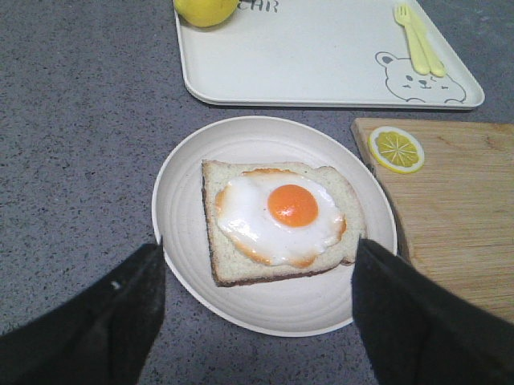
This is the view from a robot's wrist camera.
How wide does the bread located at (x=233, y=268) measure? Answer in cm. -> Somewhere near 13.4 cm.
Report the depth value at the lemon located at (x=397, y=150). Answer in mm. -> 398 mm from the camera.
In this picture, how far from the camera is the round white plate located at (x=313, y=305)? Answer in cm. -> The camera is 29.7 cm from the round white plate located at (x=313, y=305).
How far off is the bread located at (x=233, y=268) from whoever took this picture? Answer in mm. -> The depth is 286 mm.
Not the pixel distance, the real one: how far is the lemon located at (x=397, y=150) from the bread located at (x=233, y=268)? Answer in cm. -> Best guess: 21.4 cm.
